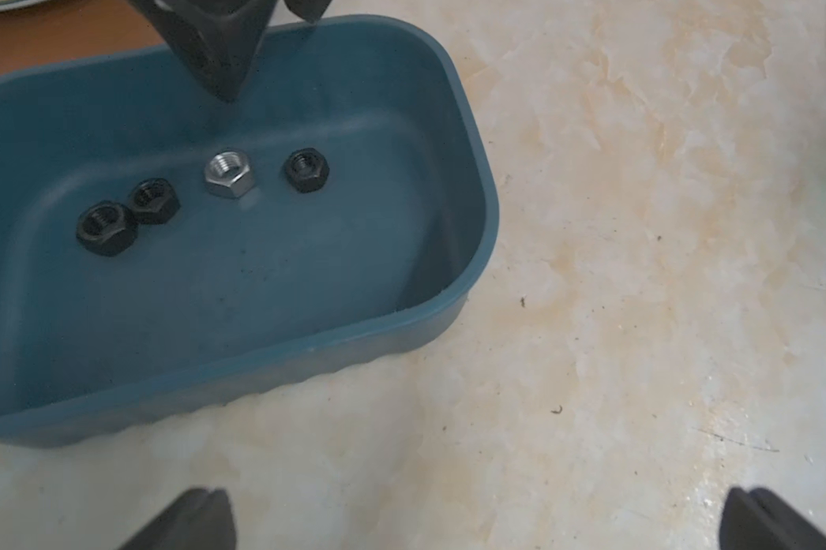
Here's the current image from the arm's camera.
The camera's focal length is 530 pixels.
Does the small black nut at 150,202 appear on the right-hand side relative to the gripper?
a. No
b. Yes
a.
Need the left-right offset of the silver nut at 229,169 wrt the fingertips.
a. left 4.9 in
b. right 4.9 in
a.
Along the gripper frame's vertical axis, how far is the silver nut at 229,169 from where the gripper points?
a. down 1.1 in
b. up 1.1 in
a.
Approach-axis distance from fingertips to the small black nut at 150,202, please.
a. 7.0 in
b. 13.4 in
a.
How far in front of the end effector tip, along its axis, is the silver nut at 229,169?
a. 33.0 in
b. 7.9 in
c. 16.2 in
b.
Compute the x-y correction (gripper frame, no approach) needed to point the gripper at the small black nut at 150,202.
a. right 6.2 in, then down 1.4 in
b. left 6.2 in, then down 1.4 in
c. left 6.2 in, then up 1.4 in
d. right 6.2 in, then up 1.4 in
b.
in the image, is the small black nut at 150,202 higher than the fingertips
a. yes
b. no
a.
